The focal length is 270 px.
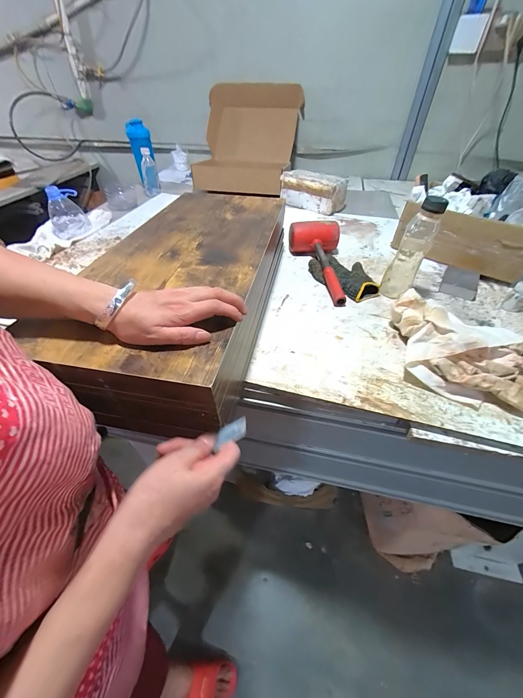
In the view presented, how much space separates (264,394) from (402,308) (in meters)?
0.300

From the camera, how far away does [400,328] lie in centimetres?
50.3

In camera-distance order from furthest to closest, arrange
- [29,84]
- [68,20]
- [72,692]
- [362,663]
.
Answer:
1. [29,84]
2. [68,20]
3. [362,663]
4. [72,692]

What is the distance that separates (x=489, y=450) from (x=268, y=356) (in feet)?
1.127

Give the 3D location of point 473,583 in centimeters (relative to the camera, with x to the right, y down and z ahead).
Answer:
(76.4, 84.4, 97.6)

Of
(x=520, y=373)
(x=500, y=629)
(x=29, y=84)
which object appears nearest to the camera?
(x=520, y=373)

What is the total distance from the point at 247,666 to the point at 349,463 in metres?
0.800

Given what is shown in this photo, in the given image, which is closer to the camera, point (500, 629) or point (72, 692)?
point (72, 692)

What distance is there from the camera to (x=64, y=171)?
1.666 meters

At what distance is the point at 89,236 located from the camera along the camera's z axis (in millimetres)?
839

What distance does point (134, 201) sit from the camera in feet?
3.497

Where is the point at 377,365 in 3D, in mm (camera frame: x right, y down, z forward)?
(197, 27, 458)

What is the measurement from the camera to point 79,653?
175 mm

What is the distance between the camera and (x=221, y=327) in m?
0.320

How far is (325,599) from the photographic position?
35.06 inches

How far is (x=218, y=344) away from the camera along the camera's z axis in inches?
11.81

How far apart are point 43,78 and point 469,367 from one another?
89.15 inches

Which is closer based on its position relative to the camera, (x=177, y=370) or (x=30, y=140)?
(x=177, y=370)

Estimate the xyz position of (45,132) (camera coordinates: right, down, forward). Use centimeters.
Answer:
(-126.4, -126.4, 158.2)

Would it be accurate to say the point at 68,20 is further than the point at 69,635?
Yes

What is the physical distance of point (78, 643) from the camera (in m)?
0.176

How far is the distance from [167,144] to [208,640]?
215.8 cm

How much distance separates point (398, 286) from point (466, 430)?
0.326 metres
